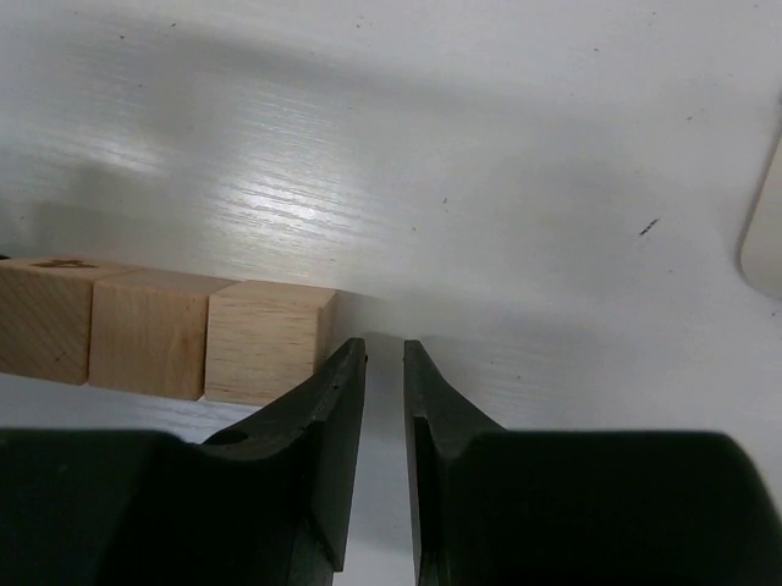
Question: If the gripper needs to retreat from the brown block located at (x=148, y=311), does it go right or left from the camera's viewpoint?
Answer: right

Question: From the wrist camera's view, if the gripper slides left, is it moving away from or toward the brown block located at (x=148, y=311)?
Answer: toward

